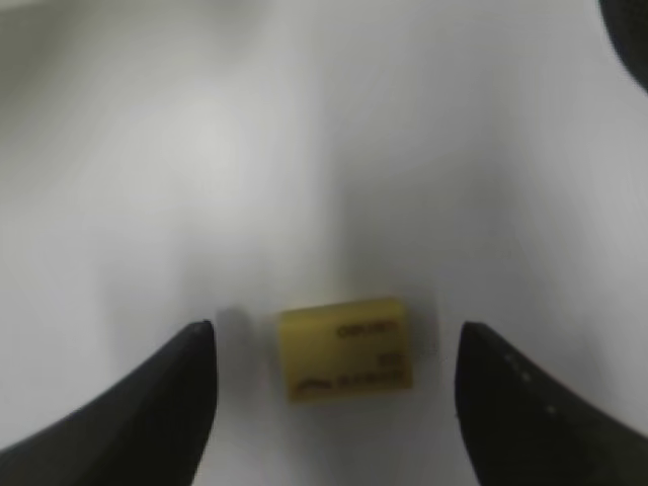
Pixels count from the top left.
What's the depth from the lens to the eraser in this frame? 12.3 centimeters
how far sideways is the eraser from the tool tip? Right 0.3 centimeters
